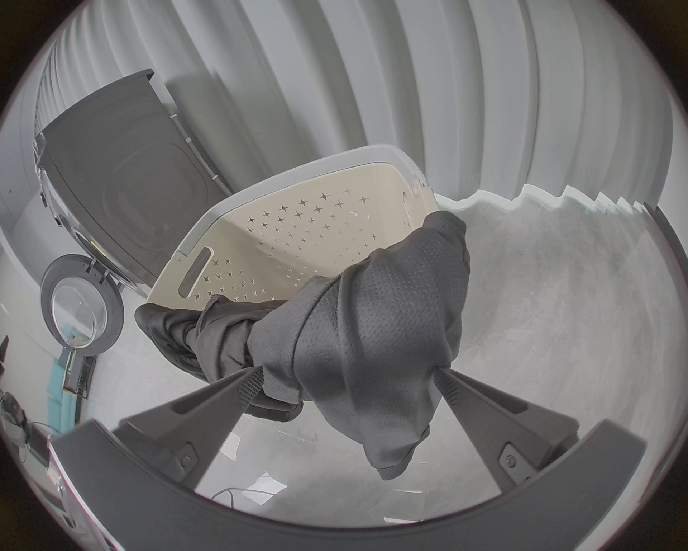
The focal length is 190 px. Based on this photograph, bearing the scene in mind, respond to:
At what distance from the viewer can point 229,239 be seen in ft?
1.149

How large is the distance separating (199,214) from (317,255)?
1.345 feet

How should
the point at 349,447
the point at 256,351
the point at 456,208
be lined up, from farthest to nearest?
the point at 456,208, the point at 349,447, the point at 256,351

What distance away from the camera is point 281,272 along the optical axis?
0.458 metres

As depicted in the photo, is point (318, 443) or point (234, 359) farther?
point (318, 443)

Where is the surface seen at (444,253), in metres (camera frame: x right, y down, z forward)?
(0.046, -0.010, 0.079)

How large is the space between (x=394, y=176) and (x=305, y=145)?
53.6 centimetres

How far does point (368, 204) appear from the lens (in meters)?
0.290

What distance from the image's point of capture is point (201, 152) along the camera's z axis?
1.485 feet

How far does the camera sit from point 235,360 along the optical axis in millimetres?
123

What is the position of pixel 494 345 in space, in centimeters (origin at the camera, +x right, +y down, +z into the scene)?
(32.6, 15.4, 32.3)

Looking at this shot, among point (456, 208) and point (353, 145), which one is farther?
point (456, 208)

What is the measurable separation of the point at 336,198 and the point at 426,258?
0.246m

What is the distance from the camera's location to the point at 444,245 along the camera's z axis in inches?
3.22

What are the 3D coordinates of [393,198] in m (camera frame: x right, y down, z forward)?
(0.069, -0.108, 0.247)

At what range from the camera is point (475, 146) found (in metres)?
0.435

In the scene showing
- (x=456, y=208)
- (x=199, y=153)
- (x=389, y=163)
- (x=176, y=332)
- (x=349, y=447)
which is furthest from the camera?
(x=456, y=208)

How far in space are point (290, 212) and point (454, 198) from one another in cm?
58.7

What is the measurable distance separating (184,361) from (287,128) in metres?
0.698

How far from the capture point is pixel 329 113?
43.3 centimetres

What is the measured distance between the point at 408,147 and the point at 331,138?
0.784 feet

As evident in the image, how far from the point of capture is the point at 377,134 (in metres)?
0.490

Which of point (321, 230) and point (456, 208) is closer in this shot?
point (321, 230)
